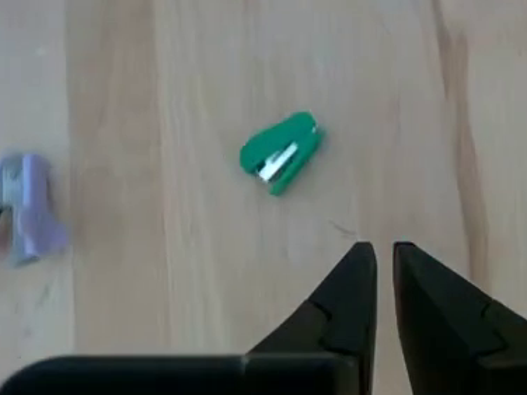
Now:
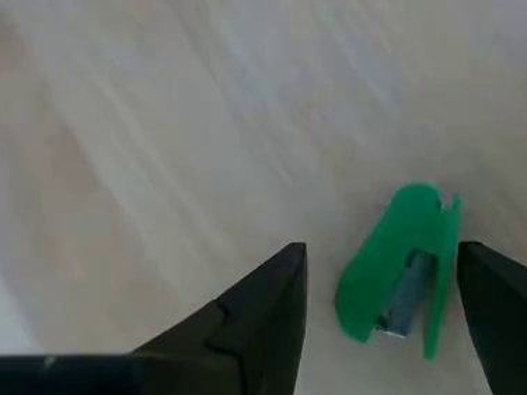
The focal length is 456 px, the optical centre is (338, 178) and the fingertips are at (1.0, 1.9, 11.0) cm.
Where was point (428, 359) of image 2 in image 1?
[272, 196]
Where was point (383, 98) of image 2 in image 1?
[317, 73]
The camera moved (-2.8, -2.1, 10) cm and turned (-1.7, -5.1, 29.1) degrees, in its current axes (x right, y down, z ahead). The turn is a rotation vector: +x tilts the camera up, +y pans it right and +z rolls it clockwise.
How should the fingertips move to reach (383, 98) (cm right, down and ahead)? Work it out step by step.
Match in image 1: (317, 73)
Lens distortion: small
Without the rotation = (317, 73) rotated by (1.7, 5.1, -29.1) degrees = (304, 73)
Shift in x = 304 - 383 = -79 px
Pixels from centre = 304 - 338 = -34 px
Depth = (focal length × move right - pixels from centre × move ahead) / shift = (456 × (-2.8) - (-34) × 10) / (-79) = (-1276.8 - (-340)) / (-79) = -936.8 / (-79) = 11.9 cm
Right of the camera = (x - centre x) × depth / focal length = (383 - 338) × 11.9 / 456 = 1.2 cm
Down from the camera = (y - centre y) × depth / focal length = (98 - 178) × 11.9 / 456 = -2.1 cm
Offset = (right, down, depth) - fingertips = (1.2, -2.1, 11.9) - (1.0, 1.9, 11.0) = (0.2, -4.0, 0.9) cm
Is that point where the fingertips would close? no
